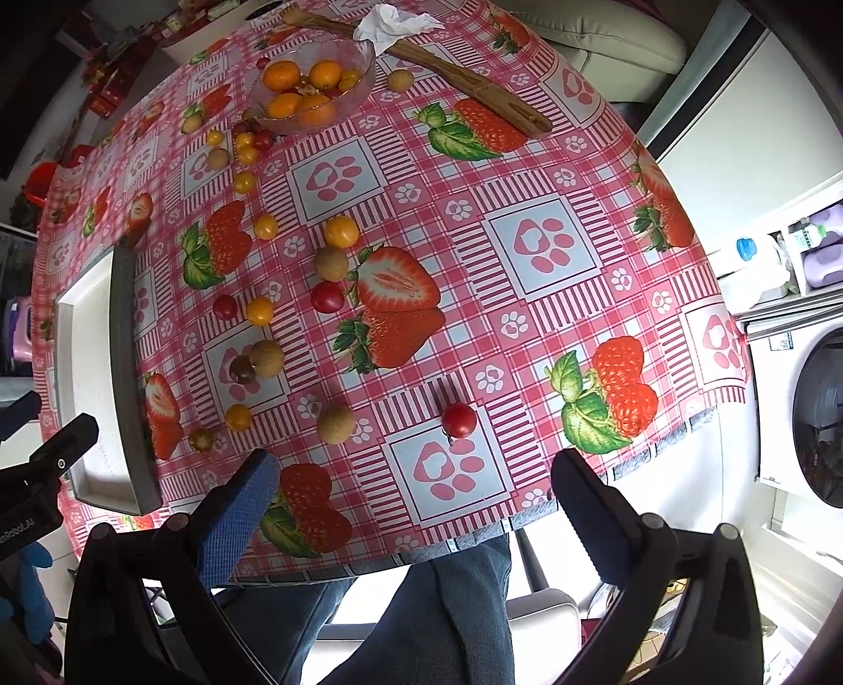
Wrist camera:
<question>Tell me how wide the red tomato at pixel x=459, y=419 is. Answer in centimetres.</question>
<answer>approx. 2.4 cm</answer>
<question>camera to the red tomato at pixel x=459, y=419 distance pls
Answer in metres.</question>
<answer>approx. 0.200 m</answer>
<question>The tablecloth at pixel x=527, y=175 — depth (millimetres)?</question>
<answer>approx. 218 mm</answer>
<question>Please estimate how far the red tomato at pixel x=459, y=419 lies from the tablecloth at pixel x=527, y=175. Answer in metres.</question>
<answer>approx. 0.196 m</answer>
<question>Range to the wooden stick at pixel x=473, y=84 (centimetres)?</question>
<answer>approx. 21.6 cm</answer>
